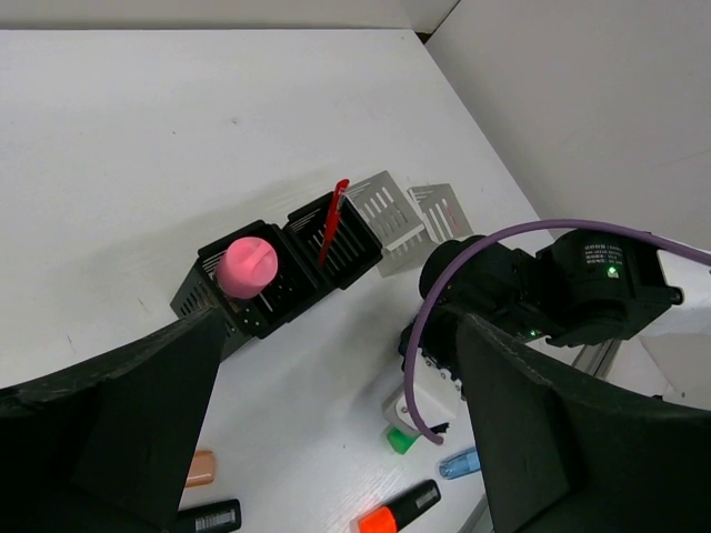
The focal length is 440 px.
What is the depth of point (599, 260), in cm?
31.5
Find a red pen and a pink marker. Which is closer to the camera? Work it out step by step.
Red pen: pixel (337, 200), depth ≈ 43.3 cm
Pink marker: pixel (248, 265), depth ≈ 32.6 cm
Comparison: 32.6 < 43.3
Answer: pink marker
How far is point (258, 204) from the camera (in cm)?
51.3
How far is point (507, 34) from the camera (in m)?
0.829
